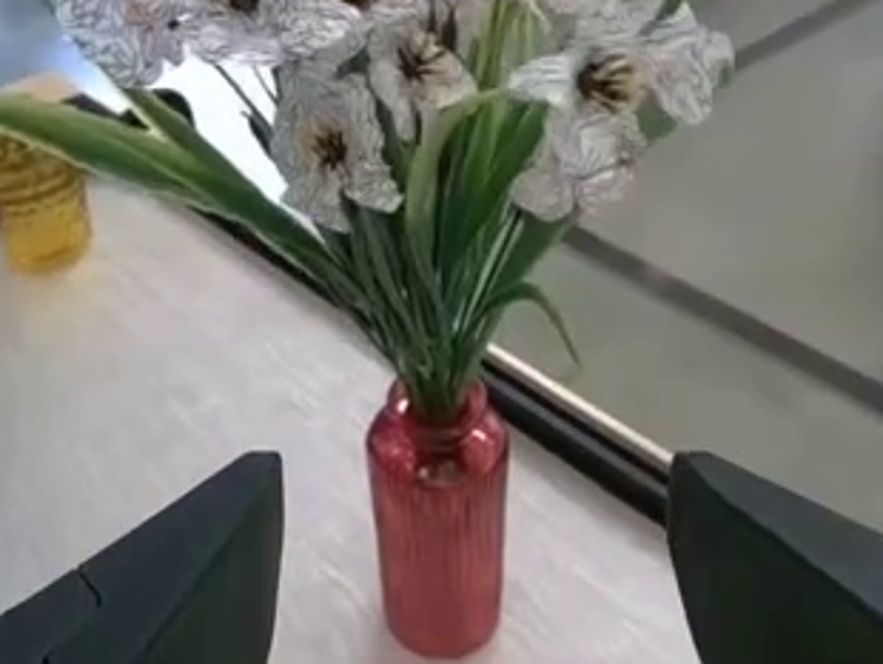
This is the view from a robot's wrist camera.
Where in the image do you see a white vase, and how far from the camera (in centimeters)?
I'd need a view that shows the white vase, and this one doesn't.

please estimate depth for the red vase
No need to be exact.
Around 34 centimetres.

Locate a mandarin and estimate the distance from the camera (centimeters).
The camera can't see the mandarin from here.

